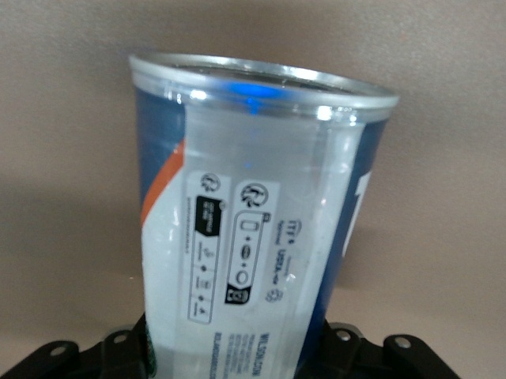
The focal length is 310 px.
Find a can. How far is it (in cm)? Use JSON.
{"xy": [257, 150], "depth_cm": 6.8}
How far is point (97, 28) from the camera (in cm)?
11.8
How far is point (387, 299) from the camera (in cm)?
16.3
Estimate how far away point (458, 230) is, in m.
0.14
